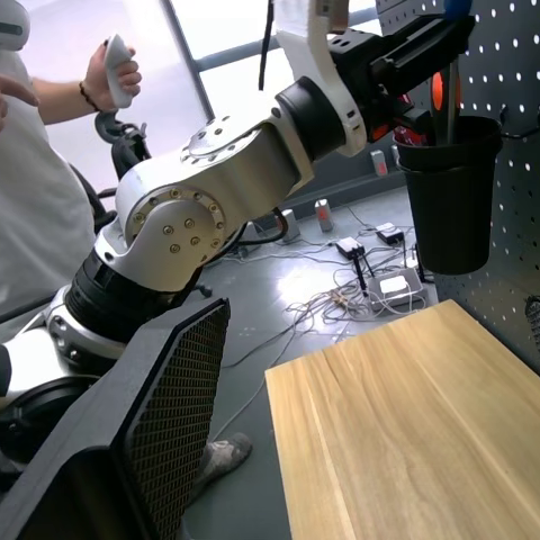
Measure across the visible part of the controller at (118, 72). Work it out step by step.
Actual size ≈ 13.2 cm
Edge pixels: (117, 34), (119, 108)
Apparent size = sqrt((119 - 117)^2 + (108 - 34)^2) = 74 px
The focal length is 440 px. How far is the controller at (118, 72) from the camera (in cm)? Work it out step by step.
Distance = focal length * actual size / apparent size = 440 * 13.2 / 74 = 78.5 cm
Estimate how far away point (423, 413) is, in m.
0.450
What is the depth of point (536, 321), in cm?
10.1
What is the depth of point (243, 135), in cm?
24.3
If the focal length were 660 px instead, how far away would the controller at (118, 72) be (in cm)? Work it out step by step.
Distance = focal length * actual size / apparent size = 660 * 13.2 / 74 = 117.7 cm
